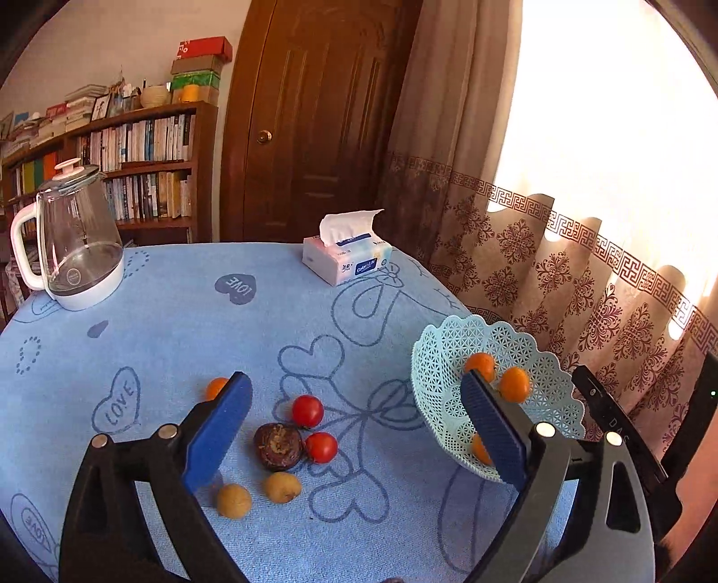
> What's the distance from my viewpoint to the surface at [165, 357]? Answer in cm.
24.2 centimeters
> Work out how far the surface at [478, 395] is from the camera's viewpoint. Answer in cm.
9.3 centimeters
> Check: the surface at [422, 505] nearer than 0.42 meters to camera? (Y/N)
Y
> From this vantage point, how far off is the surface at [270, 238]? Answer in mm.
1380 millimeters
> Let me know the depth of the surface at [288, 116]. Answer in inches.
42.3 inches
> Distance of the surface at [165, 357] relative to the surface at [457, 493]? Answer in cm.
31.9 centimeters
